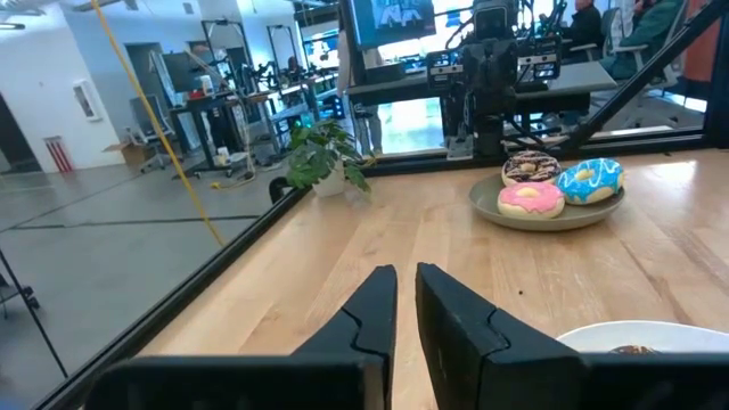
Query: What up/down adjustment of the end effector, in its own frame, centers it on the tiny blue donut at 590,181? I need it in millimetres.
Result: down 70
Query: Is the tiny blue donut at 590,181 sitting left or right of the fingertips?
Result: right
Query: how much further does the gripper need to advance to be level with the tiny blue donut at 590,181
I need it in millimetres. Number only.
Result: 350
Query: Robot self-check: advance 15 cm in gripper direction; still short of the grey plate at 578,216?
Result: Yes
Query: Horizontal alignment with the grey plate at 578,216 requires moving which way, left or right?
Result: right
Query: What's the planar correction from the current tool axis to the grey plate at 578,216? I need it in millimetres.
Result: right 228 / down 95
